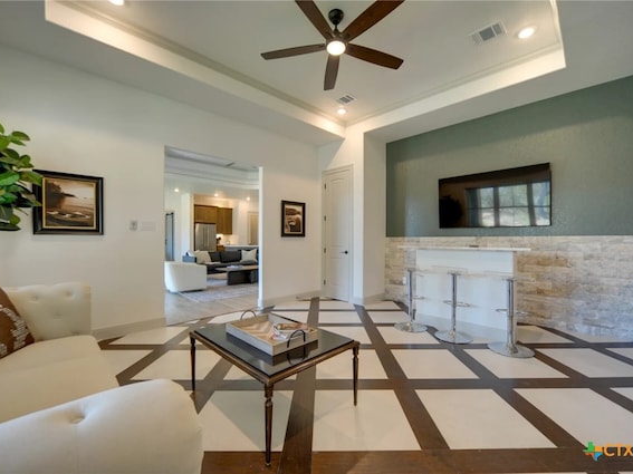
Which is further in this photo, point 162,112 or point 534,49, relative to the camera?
point 162,112

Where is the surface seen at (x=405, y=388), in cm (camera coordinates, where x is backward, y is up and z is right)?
(-213, -117, 69)

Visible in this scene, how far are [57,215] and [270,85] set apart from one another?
9.43 feet

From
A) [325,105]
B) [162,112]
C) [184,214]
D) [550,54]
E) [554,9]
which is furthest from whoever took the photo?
[184,214]

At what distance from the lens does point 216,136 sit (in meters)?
4.09

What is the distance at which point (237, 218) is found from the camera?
11276 millimetres

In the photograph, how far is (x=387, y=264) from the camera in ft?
16.9

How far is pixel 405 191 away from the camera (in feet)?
16.2

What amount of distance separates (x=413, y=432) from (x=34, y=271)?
367 centimetres

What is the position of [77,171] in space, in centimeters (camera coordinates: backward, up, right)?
(-303, 70, -256)

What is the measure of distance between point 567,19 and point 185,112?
414 cm

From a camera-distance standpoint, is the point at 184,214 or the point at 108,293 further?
the point at 184,214

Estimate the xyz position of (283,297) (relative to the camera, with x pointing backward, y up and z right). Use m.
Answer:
(-4.86, -1.06, -0.58)

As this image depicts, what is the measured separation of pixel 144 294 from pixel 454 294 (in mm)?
3699

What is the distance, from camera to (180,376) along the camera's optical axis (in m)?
2.31

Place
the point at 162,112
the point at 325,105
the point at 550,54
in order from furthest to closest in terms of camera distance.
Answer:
1. the point at 325,105
2. the point at 162,112
3. the point at 550,54

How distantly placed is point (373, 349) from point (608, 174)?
11.1ft

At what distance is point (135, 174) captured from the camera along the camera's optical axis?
3.40m

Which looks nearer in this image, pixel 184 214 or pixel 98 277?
pixel 98 277

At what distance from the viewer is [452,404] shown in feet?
6.34

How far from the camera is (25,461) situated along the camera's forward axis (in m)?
0.59

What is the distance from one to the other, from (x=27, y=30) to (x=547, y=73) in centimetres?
510

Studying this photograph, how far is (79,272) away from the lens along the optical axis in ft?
9.94
